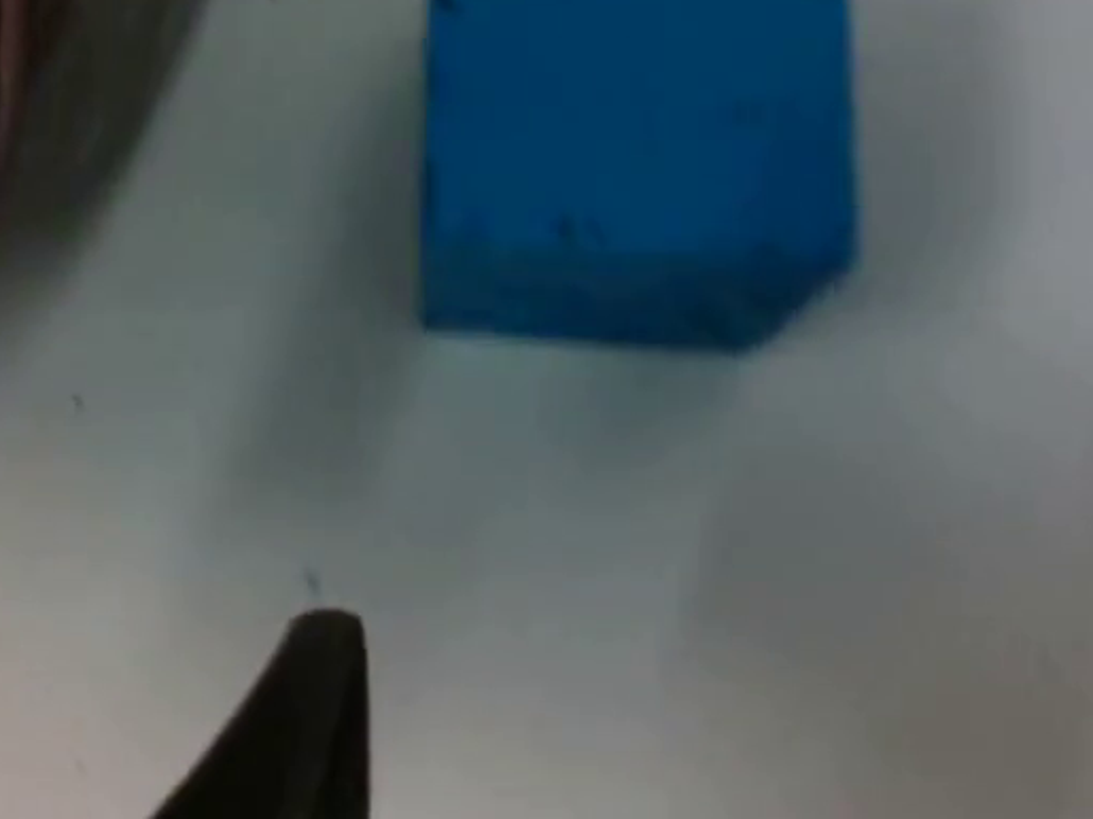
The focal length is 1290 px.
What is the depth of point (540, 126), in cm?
14.3
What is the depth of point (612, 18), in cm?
14.6
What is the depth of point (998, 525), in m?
0.184
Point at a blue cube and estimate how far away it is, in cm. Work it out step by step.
Location: (642, 160)
Endpoints: (427, 84), (852, 100)
Size in the image = sqrt((852 - 427)^2 + (100 - 84)^2) = 425 px
Real size: about 4.7 cm
Distance = focal length * real size / size in the image = 1290 * 4.7 / 425 = 14.3 cm
